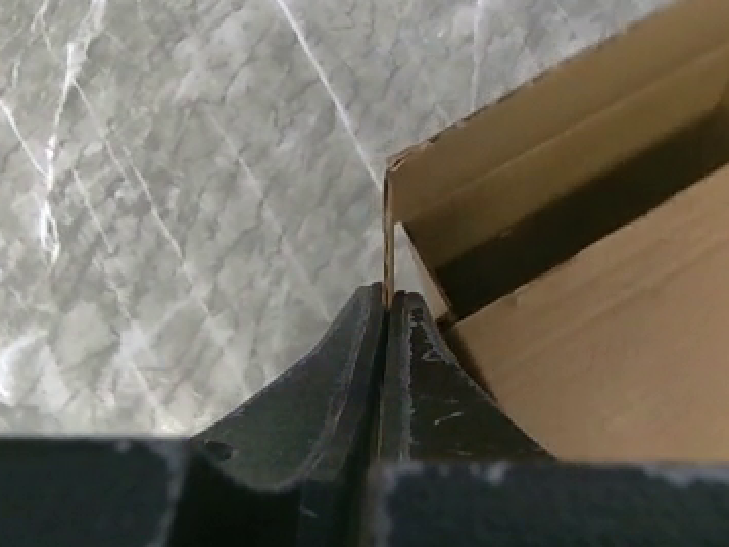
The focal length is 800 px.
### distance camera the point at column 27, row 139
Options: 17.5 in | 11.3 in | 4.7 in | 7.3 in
11.3 in

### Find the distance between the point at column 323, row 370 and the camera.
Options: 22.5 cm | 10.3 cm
10.3 cm

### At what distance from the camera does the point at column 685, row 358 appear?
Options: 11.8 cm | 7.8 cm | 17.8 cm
17.8 cm

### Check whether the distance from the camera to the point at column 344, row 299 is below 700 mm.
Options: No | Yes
Yes

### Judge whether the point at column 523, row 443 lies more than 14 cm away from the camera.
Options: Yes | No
No

